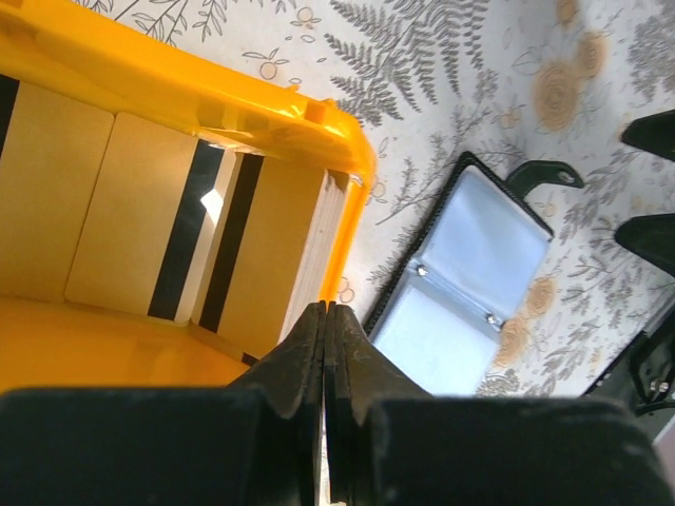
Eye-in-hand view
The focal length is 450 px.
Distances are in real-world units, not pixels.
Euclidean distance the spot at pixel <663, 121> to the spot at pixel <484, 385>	200mm
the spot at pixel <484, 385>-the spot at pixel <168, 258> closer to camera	the spot at pixel <168, 258>
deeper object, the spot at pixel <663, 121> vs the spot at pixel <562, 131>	the spot at pixel <562, 131>
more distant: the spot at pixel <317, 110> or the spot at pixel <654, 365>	the spot at pixel <654, 365>
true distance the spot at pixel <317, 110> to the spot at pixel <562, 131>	232mm
